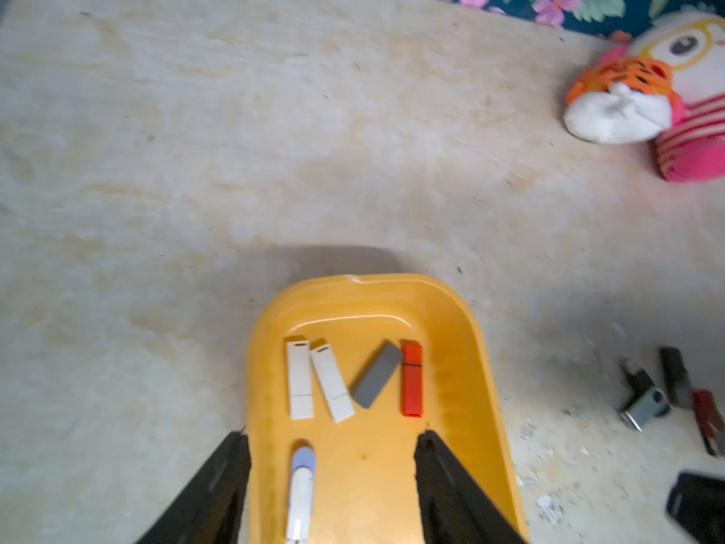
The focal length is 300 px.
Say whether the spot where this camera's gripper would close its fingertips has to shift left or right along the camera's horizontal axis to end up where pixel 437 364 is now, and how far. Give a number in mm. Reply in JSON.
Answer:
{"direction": "right", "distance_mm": 70}

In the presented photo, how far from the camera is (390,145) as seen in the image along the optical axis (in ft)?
1.11

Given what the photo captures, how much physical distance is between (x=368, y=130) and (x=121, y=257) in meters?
0.27

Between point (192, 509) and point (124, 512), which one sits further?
point (124, 512)

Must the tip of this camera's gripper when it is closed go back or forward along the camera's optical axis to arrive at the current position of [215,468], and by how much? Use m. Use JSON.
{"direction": "back", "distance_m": 0.021}

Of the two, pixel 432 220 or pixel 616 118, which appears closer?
pixel 432 220

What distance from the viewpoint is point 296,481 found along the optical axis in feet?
0.71

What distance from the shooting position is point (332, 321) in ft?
0.86

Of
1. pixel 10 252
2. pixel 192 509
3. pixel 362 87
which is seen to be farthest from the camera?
pixel 362 87

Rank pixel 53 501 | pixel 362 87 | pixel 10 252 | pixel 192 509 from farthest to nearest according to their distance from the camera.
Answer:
pixel 362 87 → pixel 10 252 → pixel 53 501 → pixel 192 509

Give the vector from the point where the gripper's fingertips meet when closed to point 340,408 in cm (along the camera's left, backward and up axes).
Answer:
(1.0, -14.3, -5.0)

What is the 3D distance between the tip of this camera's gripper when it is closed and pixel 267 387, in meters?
0.15

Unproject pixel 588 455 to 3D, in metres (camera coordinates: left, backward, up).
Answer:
(-0.198, -0.284, -0.151)

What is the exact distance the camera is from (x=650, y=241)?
38.0cm

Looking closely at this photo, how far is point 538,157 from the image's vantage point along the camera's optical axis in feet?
1.25

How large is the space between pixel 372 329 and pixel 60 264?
0.863 feet

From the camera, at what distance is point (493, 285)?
1.031 feet

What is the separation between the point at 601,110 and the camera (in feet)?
1.20

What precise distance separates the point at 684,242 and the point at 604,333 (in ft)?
0.58

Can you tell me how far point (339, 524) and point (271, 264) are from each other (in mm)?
196

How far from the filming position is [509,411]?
0.916ft

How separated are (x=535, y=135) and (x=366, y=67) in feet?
0.73

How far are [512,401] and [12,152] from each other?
19.38 inches

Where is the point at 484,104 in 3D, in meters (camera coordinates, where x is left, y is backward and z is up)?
(-0.149, -0.389, 0.193)

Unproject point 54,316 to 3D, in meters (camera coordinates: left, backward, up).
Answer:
(0.241, -0.219, -0.032)

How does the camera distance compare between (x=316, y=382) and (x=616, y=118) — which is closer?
(x=316, y=382)

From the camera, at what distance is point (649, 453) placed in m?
0.30
